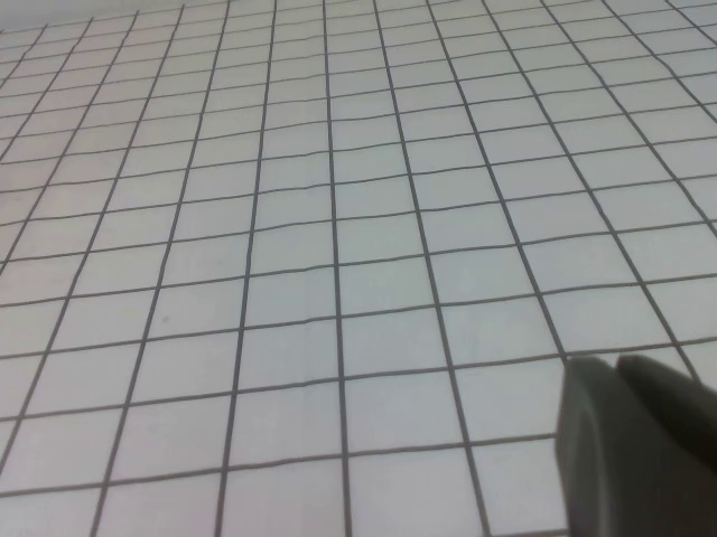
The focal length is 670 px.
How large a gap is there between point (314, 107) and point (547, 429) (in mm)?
310

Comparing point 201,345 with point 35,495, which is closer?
point 35,495

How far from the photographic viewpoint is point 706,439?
3.29 inches

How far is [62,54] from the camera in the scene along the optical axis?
0.63m

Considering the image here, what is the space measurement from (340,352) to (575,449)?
0.20 metres

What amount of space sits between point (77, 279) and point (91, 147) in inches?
6.04

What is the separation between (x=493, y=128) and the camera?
1.455ft

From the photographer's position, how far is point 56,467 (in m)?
0.28

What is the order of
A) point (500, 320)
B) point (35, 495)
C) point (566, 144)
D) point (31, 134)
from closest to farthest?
point (35, 495) < point (500, 320) < point (566, 144) < point (31, 134)

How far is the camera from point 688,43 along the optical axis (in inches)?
19.81

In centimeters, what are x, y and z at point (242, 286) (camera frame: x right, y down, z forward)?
(-5.6, 0.6, 35.1)

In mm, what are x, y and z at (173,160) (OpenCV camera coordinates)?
(-119, -79, 460)

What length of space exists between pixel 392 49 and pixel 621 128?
0.21m

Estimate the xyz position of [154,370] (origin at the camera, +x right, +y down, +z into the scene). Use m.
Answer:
(-0.090, 0.044, 0.314)

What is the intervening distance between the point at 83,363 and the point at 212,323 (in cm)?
6.2

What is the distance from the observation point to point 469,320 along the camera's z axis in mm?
314

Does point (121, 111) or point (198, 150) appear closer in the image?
point (198, 150)

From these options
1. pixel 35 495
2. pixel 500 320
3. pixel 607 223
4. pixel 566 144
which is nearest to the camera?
pixel 35 495

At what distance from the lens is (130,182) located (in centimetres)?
44.3

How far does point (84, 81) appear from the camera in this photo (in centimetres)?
57.9

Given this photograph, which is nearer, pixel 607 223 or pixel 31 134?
pixel 607 223

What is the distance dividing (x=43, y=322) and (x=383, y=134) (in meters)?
0.24

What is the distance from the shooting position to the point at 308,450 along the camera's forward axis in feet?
0.89
